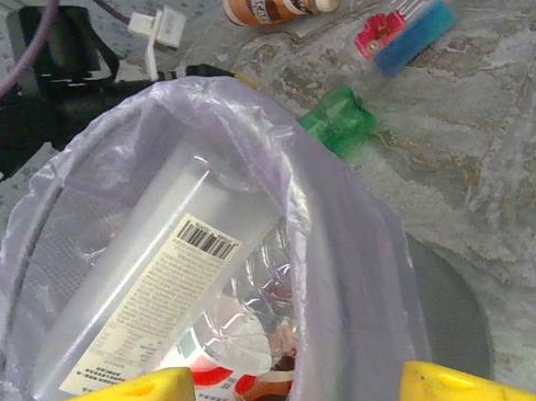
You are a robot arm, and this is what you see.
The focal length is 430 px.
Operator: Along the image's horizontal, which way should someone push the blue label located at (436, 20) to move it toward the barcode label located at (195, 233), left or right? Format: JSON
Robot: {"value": "left"}
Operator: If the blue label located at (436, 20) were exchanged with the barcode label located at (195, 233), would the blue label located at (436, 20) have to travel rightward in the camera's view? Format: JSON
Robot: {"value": "no"}
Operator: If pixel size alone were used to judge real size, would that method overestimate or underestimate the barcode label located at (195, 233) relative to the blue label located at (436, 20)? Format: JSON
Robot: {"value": "overestimate"}
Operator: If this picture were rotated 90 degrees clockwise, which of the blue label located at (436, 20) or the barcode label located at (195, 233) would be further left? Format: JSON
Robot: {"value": "the barcode label"}
